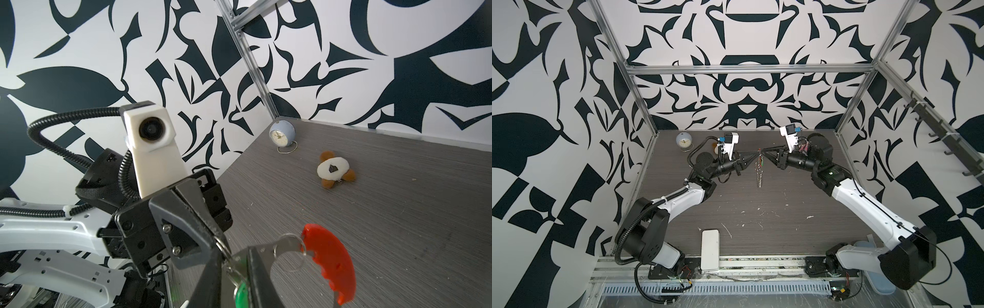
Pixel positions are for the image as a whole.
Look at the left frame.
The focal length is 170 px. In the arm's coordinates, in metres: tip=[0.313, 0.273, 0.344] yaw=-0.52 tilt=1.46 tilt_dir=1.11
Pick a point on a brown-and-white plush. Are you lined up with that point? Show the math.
Brown-and-white plush: pixel (334, 168)
Where the gripper would land if lowered vertically: (239, 259)
Gap right in the picture ~ 0.132 m
Gap up in the picture ~ 0.295 m
Picture right, in the arm's axes = (cos(yaw), sin(yaw)) = (cos(-0.52), sin(-0.52)) = (0.868, -0.497)
Picture up, in the arm's axes = (-sin(yaw), cos(yaw)) = (0.497, 0.868)
Move = gap right * picture right + gap up * picture up = 0.132 * (0.868, -0.497) + 0.295 * (0.497, 0.868) = (0.261, 0.190) m
Target = tip + move = (0.313, 0.273) + (0.261, 0.190) = (0.574, 0.463) m
Distance to move = sqrt(0.261**2 + 0.190**2) = 0.323 m
Lined up (within 0.02 m)? 0.323 >= 0.02, so no
